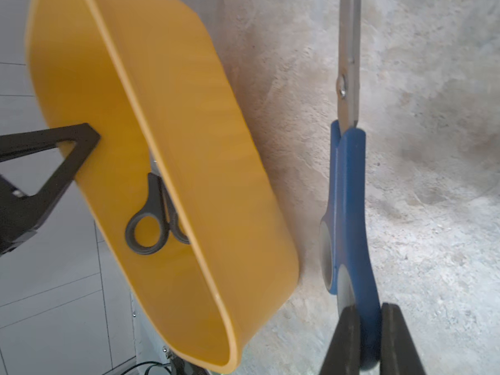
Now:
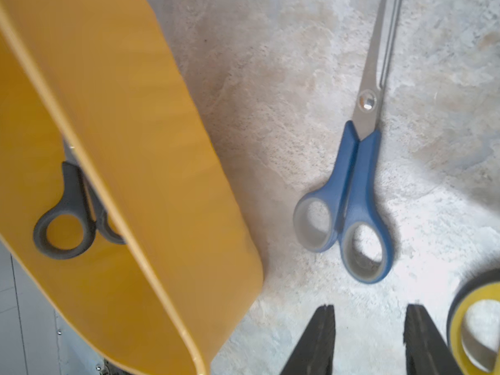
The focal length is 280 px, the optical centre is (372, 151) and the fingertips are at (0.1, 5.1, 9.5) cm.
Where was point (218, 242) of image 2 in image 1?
[264, 241]
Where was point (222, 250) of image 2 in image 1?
[267, 250]
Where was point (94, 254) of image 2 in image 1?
[167, 253]
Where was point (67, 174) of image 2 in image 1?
[151, 183]
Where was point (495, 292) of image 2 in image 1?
out of view
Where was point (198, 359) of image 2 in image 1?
[233, 343]
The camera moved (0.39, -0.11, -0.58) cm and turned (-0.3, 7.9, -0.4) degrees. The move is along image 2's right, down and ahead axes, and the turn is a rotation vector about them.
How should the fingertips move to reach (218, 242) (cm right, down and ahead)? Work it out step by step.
Same point in image 1: (264, 241)
Lens distortion: small
Corrected for the turn = (264, 241) rotated by (0.3, -7.9, 0.4) degrees = (216, 244)
Shift in x = 216 - 218 = -2 px, too small to triangulate
Estimated depth ≈ 16.5 cm
Right of the camera ≈ -9.1 cm
Down from the camera ≈ 5.0 cm
Offset = (right, down, depth) - fingertips = (-9.1, 5.0, 16.5) - (0.1, 5.1, 9.5) = (-9.2, -0.1, 7.0) cm
Would the fingertips close on that exact spot? no
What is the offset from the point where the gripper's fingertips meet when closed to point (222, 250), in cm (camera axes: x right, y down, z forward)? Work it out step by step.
Same point in image 1: (267, 250)
Lens distortion: small
Corrected for the turn = (267, 250) rotated by (0.3, -7.9, 0.4) degrees = (220, 254)
Shift in y = 254 - 250 = 4 px, too small to triangulate
Estimated depth ≈ 16.7 cm
Right of the camera ≈ -8.9 cm
Down from the camera ≈ 5.5 cm
Offset = (right, down, depth) - fingertips = (-8.9, 5.5, 16.7) - (0.1, 5.1, 9.5) = (-9.0, 0.4, 7.2) cm
Would the fingertips close on that exact spot? no
